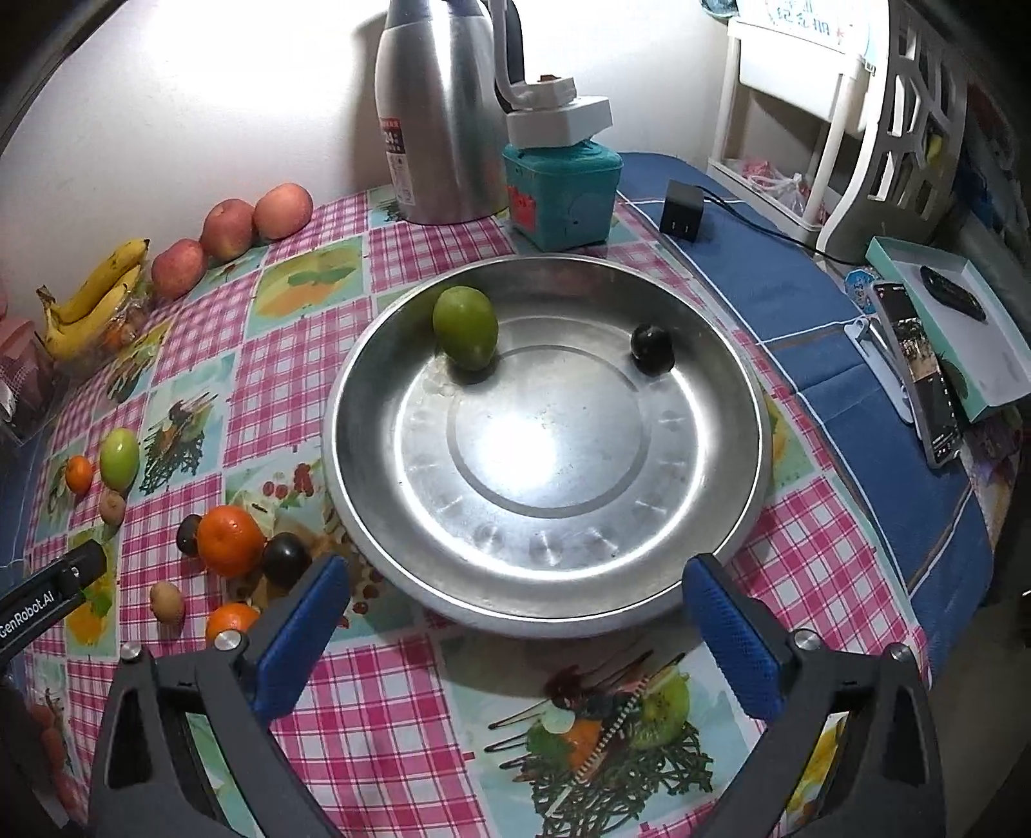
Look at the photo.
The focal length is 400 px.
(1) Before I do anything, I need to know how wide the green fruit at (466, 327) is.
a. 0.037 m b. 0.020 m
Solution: a
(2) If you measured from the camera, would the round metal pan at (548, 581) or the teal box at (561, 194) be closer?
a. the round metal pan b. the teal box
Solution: a
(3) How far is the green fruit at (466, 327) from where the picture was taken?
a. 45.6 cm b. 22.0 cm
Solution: b
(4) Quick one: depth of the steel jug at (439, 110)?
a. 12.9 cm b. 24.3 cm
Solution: b
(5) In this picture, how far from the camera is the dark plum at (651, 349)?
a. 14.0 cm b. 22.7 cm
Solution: b
